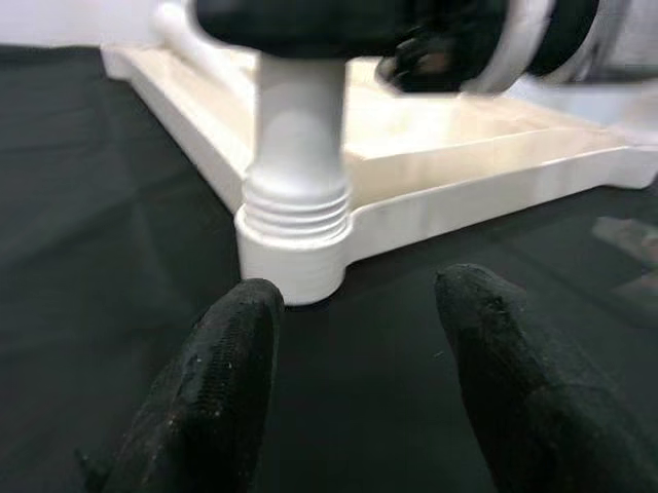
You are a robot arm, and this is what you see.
Prompt: what is distance of the point at (x=291, y=127) to the camera
Measure in cm. Just the number.
Response: 16.0

Prompt: How far from the camera would you say the point at (x=291, y=239) is? Measure in cm. Just the number.
Response: 18.1

Prompt: how about the point at (x=99, y=245), is it farther than 40 centimetres from the camera
Response: no

Prompt: Is the point at (x=263, y=389) in excess of 3.8 centimetres from the lens?
Response: yes

Prompt: Please report the distance between the lens and the point at (x=171, y=198). Measure in cm. Just the number.
Response: 28.1

Prompt: I want to know how far the point at (x=286, y=111) is from the camera. Measure in cm. Just the number.
Response: 15.6

Prompt: What's the camera's distance to the point at (x=27, y=342)? Measure in cm. Just the number.
Response: 17.6

